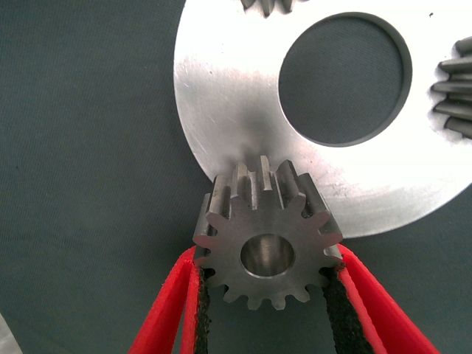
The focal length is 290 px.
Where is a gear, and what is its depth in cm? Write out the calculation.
Pixel: (268, 232)
Opposite edges: (207, 268), (325, 202)
Size in pixels = √((325 - 207)² + (268 - 202)²) = 135 px
Physical size ≈ 3.8 cm
Depth = focal length · physical size / size in pixels = 290 · 3.8 / 135 = 8.2 cm
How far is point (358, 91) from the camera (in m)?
0.116
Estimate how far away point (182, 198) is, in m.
0.141
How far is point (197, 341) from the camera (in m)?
0.065
